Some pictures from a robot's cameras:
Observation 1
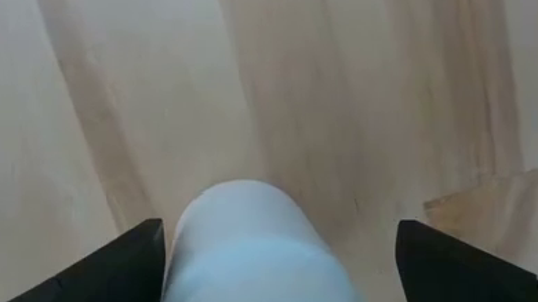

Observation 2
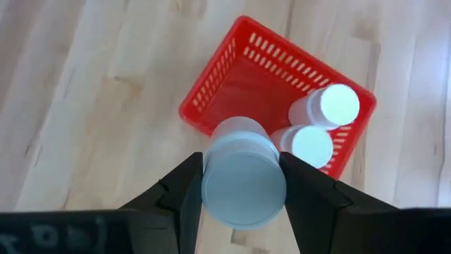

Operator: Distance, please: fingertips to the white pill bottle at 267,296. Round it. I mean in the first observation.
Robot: 2 inches
